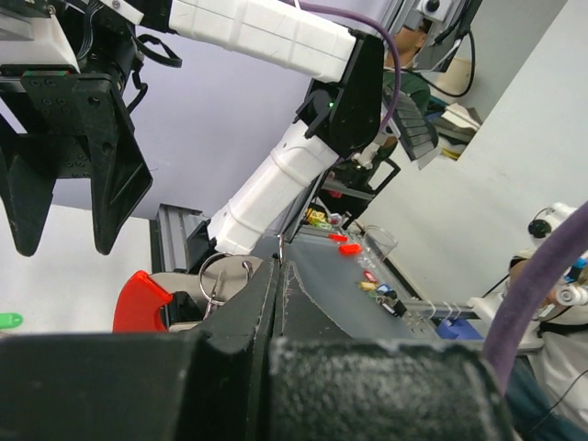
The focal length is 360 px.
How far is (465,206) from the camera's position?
2.270m

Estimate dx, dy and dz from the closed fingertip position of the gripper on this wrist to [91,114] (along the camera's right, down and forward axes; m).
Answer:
(-0.132, -0.092, 0.095)

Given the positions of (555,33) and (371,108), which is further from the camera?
(555,33)

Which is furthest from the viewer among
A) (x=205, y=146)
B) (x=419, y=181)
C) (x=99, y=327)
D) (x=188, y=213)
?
(x=419, y=181)

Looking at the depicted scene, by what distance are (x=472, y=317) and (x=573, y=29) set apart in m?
1.854

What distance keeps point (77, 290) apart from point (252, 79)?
0.468 meters

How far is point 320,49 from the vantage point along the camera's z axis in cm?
35.5

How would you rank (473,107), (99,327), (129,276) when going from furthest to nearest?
(473,107) → (129,276) → (99,327)

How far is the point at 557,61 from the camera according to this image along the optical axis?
1.928m

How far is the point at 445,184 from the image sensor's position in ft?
7.911

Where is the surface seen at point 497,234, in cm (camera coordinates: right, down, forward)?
(119.0, 5.9, 207.8)

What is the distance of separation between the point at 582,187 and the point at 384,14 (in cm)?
166.1

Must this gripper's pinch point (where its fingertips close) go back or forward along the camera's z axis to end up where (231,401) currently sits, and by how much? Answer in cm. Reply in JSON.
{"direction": "back", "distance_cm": 9.6}

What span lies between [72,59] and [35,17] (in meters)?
0.031

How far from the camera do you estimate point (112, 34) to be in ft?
0.983

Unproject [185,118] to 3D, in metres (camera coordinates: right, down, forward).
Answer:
(-0.203, -0.202, 0.682)

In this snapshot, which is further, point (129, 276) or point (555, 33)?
point (555, 33)

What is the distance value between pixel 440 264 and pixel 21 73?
2433 millimetres

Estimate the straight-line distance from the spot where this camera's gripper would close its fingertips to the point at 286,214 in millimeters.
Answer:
711

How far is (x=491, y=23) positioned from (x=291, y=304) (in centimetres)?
282.9

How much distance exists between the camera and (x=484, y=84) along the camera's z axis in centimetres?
225.9

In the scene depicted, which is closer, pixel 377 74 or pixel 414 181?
pixel 377 74

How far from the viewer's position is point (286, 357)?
0.033m

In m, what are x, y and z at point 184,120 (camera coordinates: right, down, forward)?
(-0.205, -0.197, 0.685)

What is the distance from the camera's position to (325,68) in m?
0.366

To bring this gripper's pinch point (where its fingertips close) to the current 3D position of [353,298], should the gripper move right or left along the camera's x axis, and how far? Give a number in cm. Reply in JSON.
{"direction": "right", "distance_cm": 14.0}

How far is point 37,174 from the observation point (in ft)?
0.929
